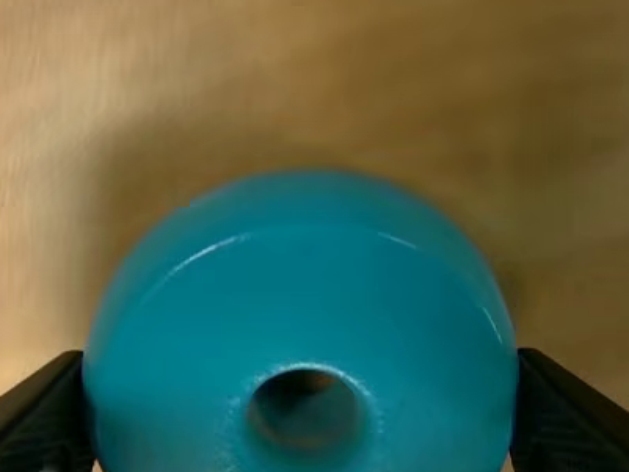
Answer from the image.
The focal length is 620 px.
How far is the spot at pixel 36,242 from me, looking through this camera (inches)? Roughly 3.8 in from the viewpoint.
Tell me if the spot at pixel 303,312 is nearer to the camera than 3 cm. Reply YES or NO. NO
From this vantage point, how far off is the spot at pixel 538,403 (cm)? About 7.6 cm.
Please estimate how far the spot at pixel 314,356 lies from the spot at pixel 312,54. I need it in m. I get 0.042 m.
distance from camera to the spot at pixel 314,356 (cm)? Around 8.0 cm.
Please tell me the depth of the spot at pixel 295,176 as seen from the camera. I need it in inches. Around 3.3 in.
